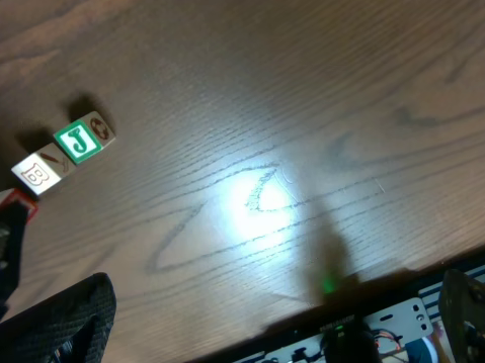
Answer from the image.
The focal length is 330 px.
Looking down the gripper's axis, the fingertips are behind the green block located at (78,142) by 19.0 centimetres.
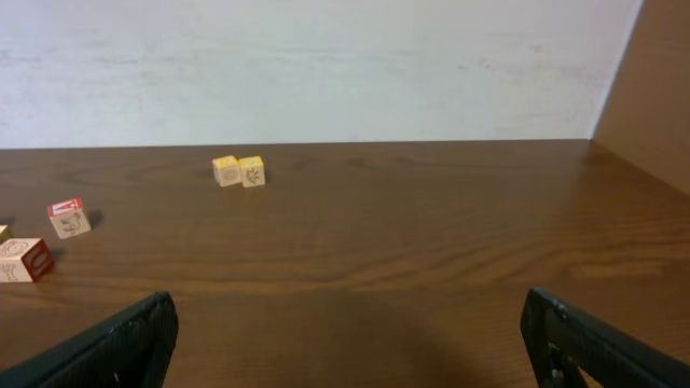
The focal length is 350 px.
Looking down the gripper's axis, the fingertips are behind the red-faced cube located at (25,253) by 18.6 centimetres.
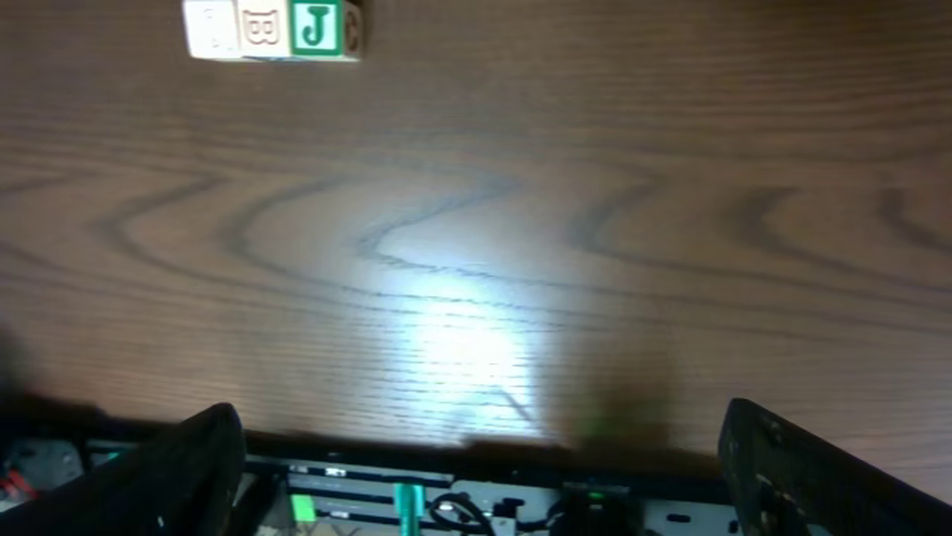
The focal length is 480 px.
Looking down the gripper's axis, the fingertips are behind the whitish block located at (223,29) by 21.7 centimetres.
